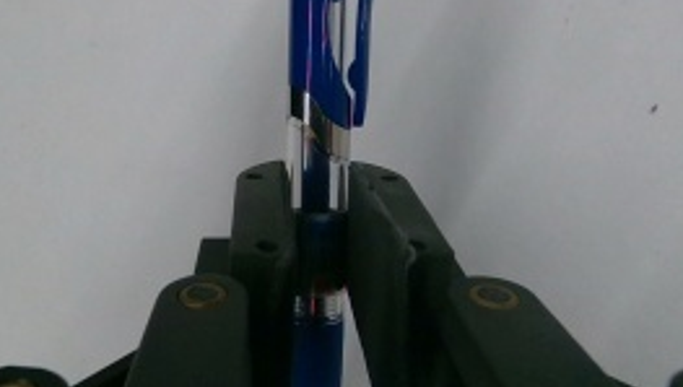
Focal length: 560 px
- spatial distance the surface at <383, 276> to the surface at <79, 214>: 11.8 centimeters.
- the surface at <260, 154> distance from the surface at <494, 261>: 6.7 centimeters.
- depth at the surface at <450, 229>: 14.4 centimeters.
